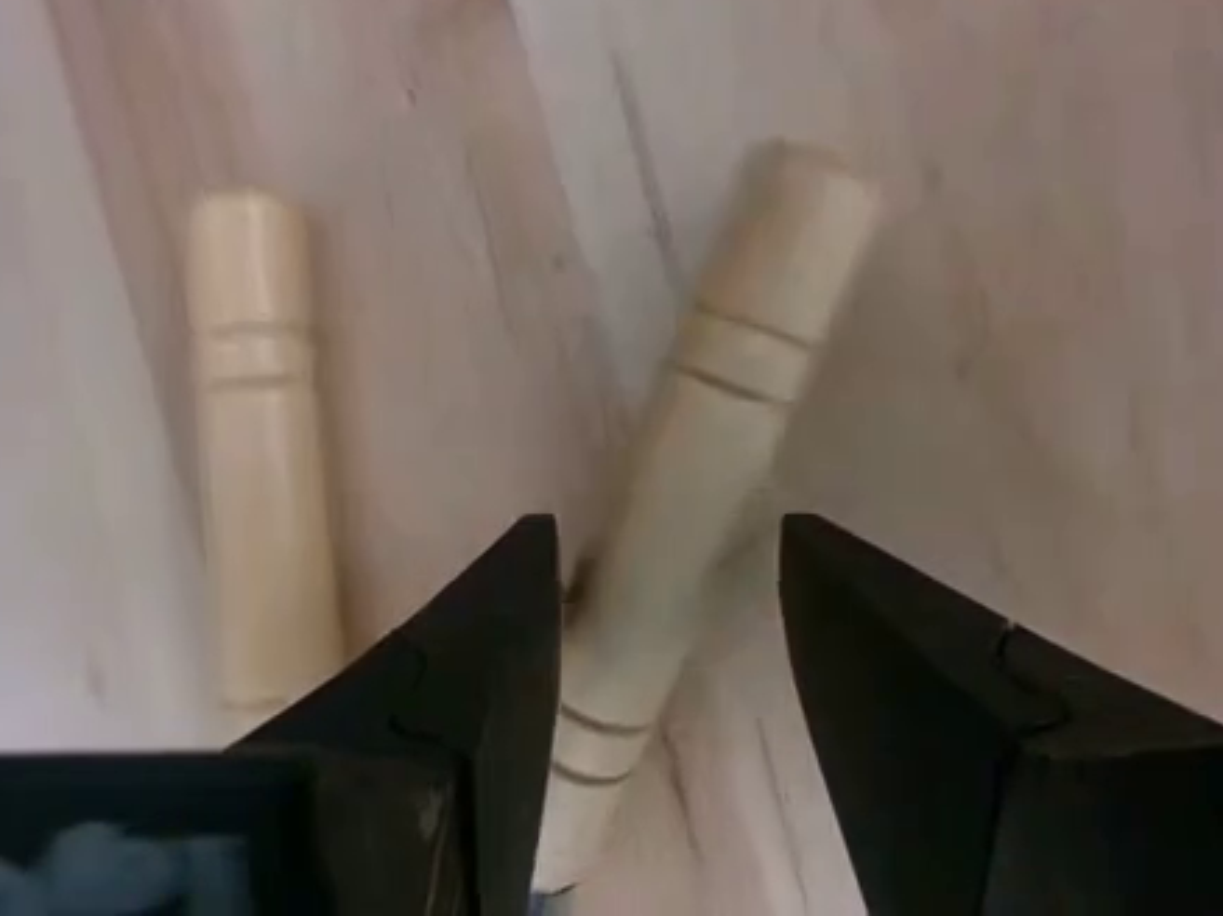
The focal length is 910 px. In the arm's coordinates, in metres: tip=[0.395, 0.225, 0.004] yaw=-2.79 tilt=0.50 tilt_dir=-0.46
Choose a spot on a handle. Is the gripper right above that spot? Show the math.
Handle: pixel (808, 216)
Where the gripper would land: (699, 558)
Gap right in the picture ≈ 0.013 m
Gap up in the picture ≈ 0.041 m
Picture right, in the arm's axes = (cos(yaw), sin(yaw)) = (cos(-2.79), sin(-2.79)) = (-0.939, -0.344)
Picture up, in the arm's axes = (-sin(yaw), cos(yaw)) = (0.344, -0.939)
Move = gap right * picture right + gap up * picture up = 0.013 * (-0.939, -0.344) + 0.041 * (0.344, -0.939) = (0.002, -0.043) m
New position = tip + move = (0.395, 0.225) + (0.002, -0.043) = (0.397, 0.182) m
Distance to move = sqrt(0.002^2 + (-0.043)^2) = 0.043 m
Lined up (within 0.02 m)? 0.043 >= 0.02, so no
